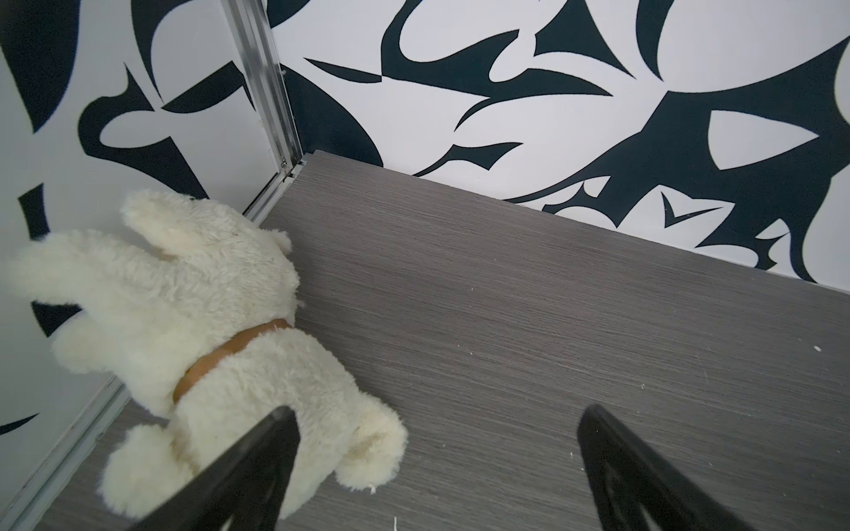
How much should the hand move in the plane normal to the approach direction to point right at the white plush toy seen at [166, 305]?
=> Left 17.1 cm, then down 2.5 cm
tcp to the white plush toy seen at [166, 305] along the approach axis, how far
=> 9.6 cm
